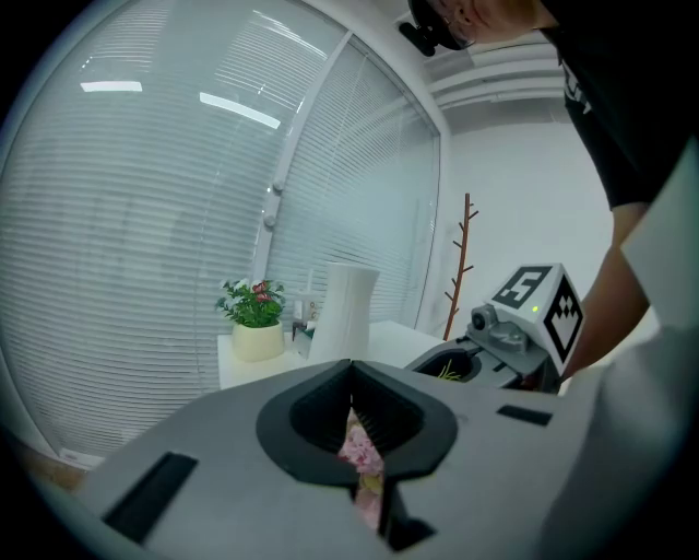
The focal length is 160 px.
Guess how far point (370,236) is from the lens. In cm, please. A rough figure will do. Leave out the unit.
73
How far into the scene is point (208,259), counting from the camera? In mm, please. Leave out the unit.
348
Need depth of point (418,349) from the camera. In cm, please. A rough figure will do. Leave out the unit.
61
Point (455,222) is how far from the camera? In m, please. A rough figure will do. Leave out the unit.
1.23
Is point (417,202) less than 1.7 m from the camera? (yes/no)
Yes.
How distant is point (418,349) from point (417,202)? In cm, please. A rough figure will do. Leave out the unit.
87
